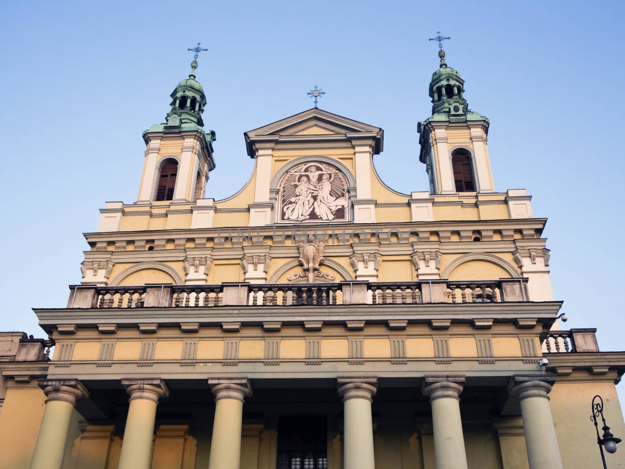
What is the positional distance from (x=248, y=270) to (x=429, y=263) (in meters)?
6.85

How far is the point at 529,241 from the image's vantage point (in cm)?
2610

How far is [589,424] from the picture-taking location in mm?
20927

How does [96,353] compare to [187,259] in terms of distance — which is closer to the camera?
[96,353]

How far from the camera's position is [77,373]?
62.8 feet

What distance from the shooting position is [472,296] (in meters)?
19.8

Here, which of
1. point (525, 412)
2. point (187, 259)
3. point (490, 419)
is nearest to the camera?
point (525, 412)

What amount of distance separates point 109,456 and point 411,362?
1032cm

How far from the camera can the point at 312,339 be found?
19.2m

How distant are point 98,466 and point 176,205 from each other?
11.3 m

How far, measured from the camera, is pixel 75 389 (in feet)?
62.5

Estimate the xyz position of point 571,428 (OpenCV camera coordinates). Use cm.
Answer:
(797, 596, 2088)

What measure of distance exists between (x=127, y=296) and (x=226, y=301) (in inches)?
213

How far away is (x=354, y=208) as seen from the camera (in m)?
27.5

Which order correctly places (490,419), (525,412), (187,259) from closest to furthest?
(525,412) < (490,419) < (187,259)

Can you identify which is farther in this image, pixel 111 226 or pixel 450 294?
pixel 111 226

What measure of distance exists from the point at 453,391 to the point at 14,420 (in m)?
14.2

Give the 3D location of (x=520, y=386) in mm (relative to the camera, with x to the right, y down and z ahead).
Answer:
(5577, 4059, 18197)

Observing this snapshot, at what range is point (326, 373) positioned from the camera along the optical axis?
18.6 metres

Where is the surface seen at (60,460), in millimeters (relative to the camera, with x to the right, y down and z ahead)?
(-6672, 5975, 18061)

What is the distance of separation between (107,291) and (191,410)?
4827mm

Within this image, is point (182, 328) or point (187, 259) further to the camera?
point (187, 259)

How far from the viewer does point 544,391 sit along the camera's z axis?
18.1 m
